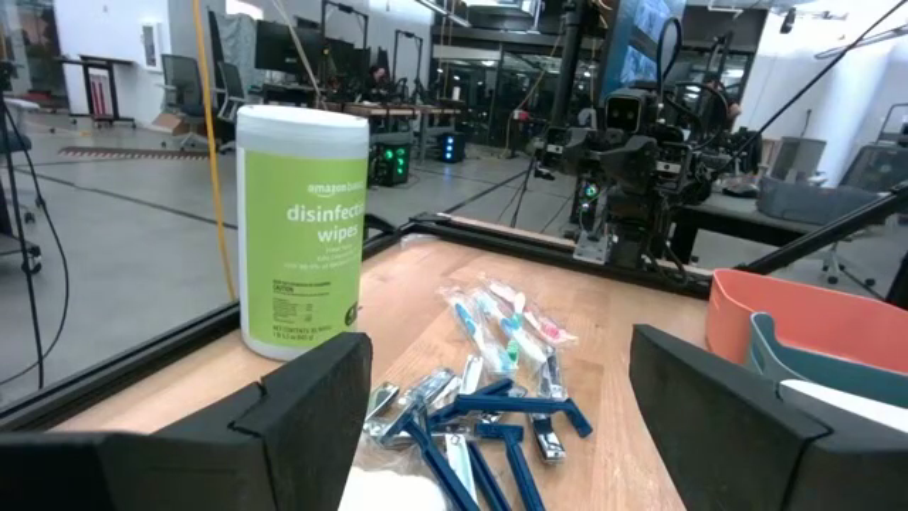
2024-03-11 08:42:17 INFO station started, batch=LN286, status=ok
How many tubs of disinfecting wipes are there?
Just one

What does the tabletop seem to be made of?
Light wood

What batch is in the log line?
The batch in the log line is LN286.

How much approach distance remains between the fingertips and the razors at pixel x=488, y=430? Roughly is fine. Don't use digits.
eighteen centimetres

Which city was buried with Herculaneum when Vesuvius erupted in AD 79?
Pompeii was buried along with Herculaneum in that eruption.

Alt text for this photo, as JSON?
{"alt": "A robot gripper over a table with blue razors, nail clippers, packaged toothbrushes and a tub of wipes"}

